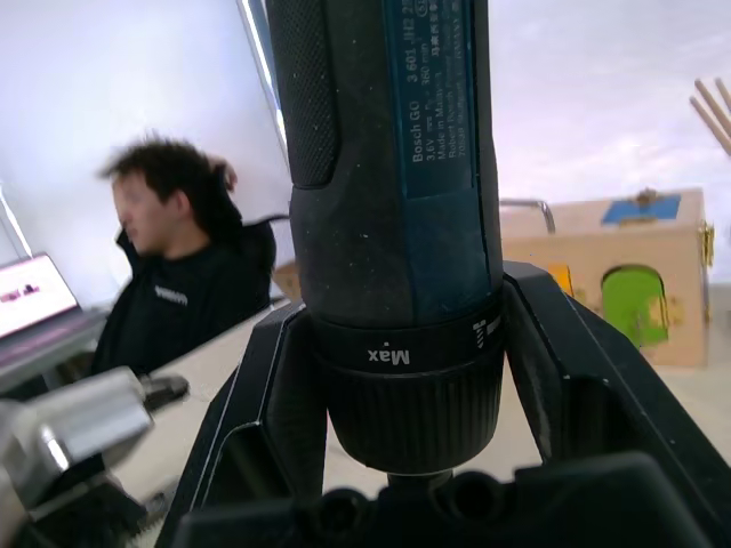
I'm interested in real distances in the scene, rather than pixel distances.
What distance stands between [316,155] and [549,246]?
377 millimetres

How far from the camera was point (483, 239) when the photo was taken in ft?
0.249

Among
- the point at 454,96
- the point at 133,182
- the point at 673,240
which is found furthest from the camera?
the point at 133,182

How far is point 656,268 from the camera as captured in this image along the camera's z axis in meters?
0.371

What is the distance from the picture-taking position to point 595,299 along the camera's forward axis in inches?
15.63

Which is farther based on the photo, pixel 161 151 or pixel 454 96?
pixel 161 151

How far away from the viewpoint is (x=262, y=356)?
7.7 centimetres

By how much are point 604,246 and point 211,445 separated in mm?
396

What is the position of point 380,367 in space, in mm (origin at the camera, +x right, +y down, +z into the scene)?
(2, 17, 78)

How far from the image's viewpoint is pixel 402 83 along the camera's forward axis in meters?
0.064

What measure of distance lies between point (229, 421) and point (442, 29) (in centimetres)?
6.4

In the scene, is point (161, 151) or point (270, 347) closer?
point (270, 347)

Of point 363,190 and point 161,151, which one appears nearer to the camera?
point 363,190

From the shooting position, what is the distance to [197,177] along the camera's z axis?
3.122 feet

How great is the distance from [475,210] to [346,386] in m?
0.039

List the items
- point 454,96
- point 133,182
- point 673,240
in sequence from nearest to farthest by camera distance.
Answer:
point 454,96 < point 673,240 < point 133,182

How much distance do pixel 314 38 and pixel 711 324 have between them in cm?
46.6

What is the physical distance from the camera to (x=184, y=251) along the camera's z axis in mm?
950

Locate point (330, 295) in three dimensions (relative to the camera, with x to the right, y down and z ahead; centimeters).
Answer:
(-0.6, 0.4, 7.8)

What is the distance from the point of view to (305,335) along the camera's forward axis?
3.45 inches

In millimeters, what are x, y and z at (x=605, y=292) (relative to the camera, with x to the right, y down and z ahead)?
(210, 20, 391)

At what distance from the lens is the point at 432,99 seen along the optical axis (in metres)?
0.066
